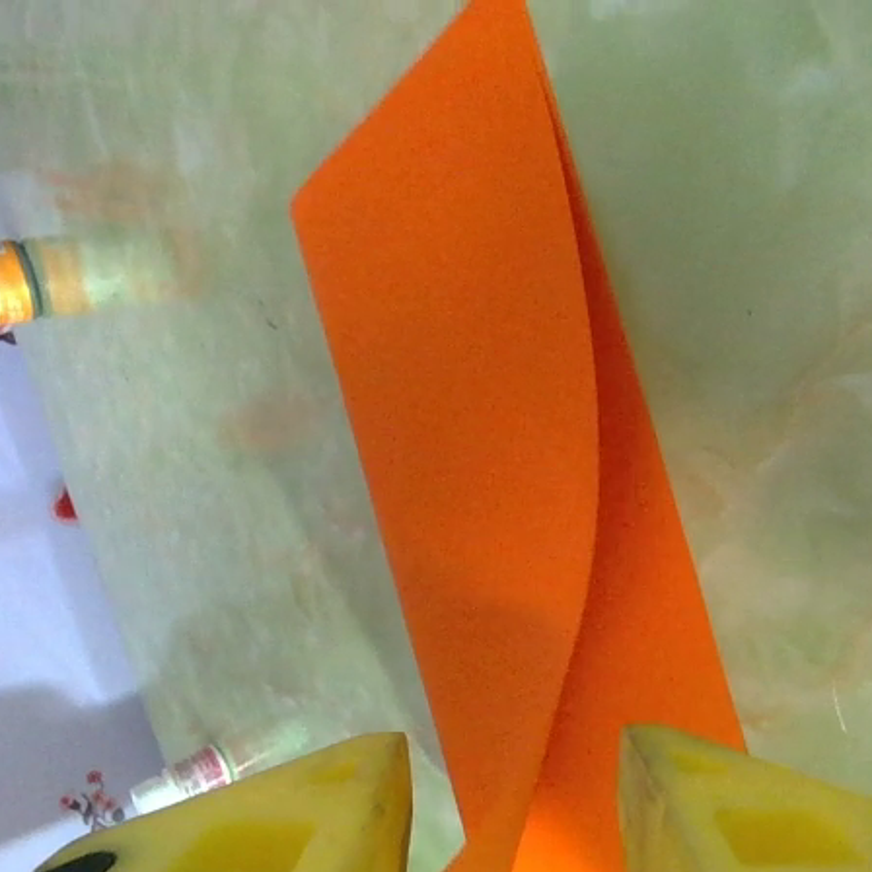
- How much should the hand move up or down, in its own frame, to line up with the thin orange-red paper sheet located at column 475, row 448?
- Up 0.2 inches
- What's the sideways correction so the jaws line up with the thin orange-red paper sheet located at column 475, row 448?
- Left 0.3 inches
- From the tips of the fingers, how far forward along the approach axis is the thin orange-red paper sheet located at column 475, row 448?
- 3.3 inches
